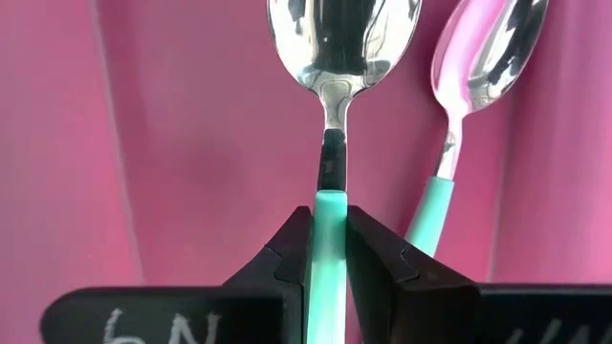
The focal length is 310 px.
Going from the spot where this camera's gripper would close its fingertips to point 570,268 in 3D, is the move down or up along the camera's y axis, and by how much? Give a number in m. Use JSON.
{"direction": "down", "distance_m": 0.021}

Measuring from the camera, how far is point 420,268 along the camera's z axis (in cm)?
6.5

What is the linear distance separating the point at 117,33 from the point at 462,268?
0.610 ft

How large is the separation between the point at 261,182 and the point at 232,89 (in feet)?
0.13

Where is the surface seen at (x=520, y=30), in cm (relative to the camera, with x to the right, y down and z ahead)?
(8.0, -5.2, 11.3)

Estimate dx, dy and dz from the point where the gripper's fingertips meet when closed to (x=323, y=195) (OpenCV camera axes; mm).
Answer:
(-5, -11, -16)

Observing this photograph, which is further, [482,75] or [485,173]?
[485,173]

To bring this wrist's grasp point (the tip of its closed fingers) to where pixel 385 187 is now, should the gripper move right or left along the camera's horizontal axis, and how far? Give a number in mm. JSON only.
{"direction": "right", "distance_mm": 27}

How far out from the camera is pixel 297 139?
0.13 metres

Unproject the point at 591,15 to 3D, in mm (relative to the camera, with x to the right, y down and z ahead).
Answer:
(95, -51, 102)

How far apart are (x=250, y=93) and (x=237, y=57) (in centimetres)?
1.4

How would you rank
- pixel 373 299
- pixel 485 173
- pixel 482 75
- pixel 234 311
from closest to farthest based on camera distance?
pixel 234 311, pixel 373 299, pixel 482 75, pixel 485 173

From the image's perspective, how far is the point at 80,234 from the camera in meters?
0.13

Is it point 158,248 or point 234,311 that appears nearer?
point 234,311

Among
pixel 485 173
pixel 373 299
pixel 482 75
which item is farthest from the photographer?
pixel 485 173

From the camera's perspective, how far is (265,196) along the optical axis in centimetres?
13.6

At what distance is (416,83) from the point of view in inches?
5.24

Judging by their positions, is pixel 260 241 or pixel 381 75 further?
pixel 260 241

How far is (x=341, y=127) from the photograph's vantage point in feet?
0.31

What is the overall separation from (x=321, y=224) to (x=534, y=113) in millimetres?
106

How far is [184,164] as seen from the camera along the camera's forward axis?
0.422ft

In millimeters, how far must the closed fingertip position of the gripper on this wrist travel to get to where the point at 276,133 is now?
46

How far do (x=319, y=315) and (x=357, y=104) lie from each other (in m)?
0.08

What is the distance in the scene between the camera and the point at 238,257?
0.462ft

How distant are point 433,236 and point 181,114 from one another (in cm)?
11.8

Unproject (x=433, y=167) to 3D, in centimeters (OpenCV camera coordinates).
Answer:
(5.9, -0.1, 14.1)

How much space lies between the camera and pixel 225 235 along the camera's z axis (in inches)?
5.42
